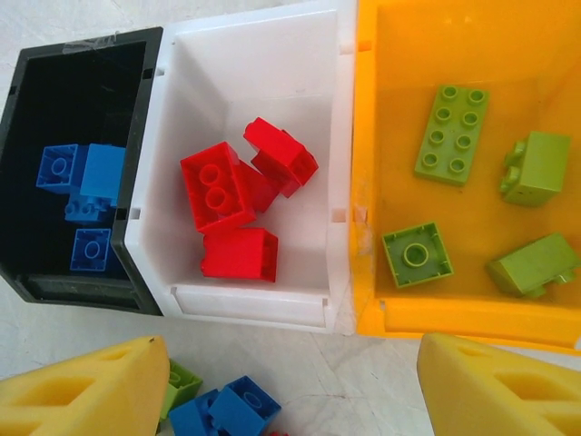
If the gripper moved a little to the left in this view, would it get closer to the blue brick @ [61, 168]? yes
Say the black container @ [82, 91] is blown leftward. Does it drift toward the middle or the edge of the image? the edge
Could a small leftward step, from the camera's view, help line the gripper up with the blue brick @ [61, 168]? yes
